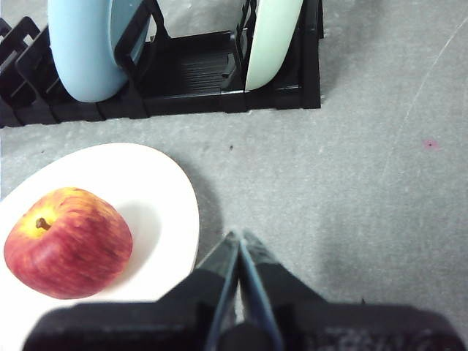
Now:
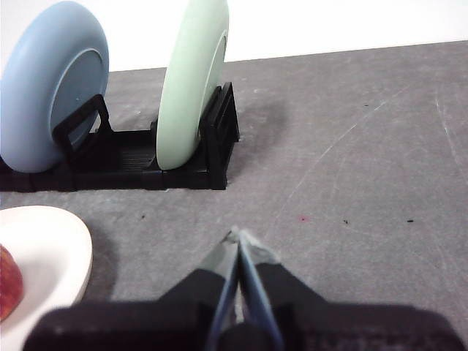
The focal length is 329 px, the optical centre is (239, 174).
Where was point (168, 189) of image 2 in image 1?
[251, 111]
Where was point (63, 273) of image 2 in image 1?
[166, 217]
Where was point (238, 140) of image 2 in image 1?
[323, 36]
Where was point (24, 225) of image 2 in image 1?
[111, 165]
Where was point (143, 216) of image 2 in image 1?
[232, 147]
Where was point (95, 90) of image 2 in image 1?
out of view
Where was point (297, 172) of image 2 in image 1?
[411, 79]
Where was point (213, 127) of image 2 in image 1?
[314, 33]
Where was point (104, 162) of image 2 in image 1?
[170, 80]
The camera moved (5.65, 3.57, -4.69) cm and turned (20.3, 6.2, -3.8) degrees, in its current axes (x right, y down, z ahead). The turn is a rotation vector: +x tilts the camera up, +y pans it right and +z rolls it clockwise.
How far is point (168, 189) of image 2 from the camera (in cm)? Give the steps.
Match in image 1: (251, 111)
Lens distortion: small
Corrected for the turn = (251, 111) rotated by (-20.3, -6.2, 3.8) degrees = (215, 229)
Disparity in x = 215 - 168 = 47 px
Pixels from centre = 215 - 239 = -24 px
Depth = (focal length * move right - pixels from centre * move ahead) / disparity = (329 * 5.65 - (-24) * (-4.69)) / 47 = (1858.85 - 112.56) / 47 = 1746.29 / 47 = 37.2 cm
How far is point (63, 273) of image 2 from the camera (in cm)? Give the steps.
Match in image 1: (166, 217)
Lens distortion: small
Corrected for the turn = (166, 217) rotated by (-20.3, -6.2, 3.8) degrees = (108, 344)
Disparity in y = 344 - 273 = 71 px
Pixels from centre = 344 - 174 = 170 px
Depth = (focal length * move down - pixels from centre * move ahead) / disparity = (329 * 3.57 - 170 * (-4.69)) / 71 = (1174.53 - (-797.3)) / 71 = 1971.83 / 71 = 27.8 cm
